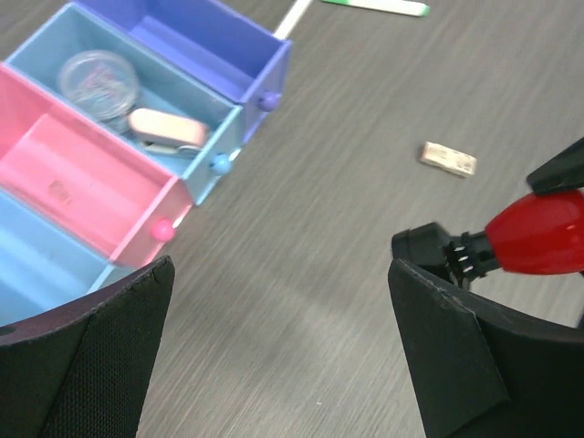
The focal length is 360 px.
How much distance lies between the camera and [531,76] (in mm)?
420

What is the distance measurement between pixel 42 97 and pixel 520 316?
1.085ft

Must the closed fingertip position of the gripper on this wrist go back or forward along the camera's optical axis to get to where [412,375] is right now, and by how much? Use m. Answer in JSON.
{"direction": "back", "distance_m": 0.024}

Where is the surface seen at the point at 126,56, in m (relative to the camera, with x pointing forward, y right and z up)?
(0.308, -0.144, 0.143)

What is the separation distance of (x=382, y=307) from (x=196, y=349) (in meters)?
0.171

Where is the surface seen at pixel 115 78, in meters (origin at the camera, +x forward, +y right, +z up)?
(0.304, -0.152, 0.122)

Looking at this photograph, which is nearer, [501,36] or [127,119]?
[127,119]

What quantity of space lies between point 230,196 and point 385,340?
7.74 inches

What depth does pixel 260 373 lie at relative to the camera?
0.308m

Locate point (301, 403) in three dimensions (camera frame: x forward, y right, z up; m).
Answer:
(0.306, 0.008, -0.157)

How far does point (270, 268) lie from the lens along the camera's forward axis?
33.0 centimetres

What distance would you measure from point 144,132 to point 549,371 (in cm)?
30.9

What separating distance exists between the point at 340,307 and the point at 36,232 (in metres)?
0.276

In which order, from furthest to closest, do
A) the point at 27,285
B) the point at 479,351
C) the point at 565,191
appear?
the point at 27,285 → the point at 565,191 → the point at 479,351

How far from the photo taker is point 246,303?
320mm

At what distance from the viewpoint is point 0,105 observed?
287 mm

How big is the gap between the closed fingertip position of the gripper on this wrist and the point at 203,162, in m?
0.158

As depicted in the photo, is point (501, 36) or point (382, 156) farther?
point (501, 36)

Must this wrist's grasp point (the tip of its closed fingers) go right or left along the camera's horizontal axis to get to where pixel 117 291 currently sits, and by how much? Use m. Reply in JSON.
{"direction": "left", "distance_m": 0.048}

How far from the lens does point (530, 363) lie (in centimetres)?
6.5

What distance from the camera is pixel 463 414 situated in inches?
3.56

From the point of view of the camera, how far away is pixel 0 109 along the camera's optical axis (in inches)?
11.38

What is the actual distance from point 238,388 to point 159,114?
243mm

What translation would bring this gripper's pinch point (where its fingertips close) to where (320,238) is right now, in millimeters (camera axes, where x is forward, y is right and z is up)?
(193, 30, 1)

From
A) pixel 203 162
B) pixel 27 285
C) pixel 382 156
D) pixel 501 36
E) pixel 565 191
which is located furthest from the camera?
pixel 501 36

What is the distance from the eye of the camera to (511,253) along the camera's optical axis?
0.143 meters

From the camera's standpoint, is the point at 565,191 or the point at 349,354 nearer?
the point at 565,191
